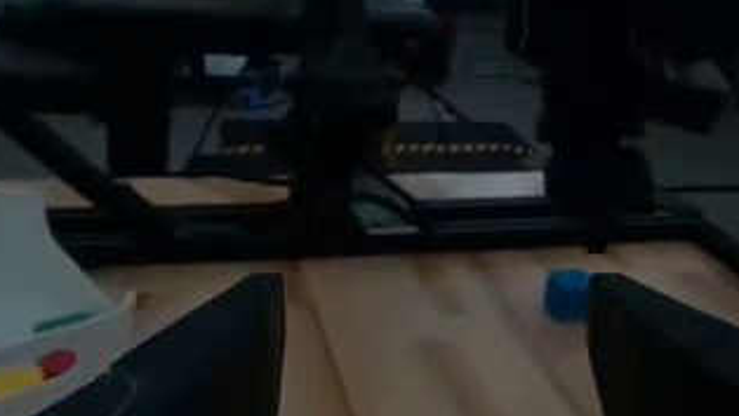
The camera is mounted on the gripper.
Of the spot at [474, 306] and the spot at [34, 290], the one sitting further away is the spot at [474, 306].
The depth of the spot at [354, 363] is 52 centimetres.
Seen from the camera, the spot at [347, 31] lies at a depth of 60 centimetres.
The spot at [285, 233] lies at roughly 65 centimetres from the camera.
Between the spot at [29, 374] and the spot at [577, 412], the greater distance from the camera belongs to the spot at [577, 412].
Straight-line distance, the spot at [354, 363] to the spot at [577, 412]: 15 centimetres.
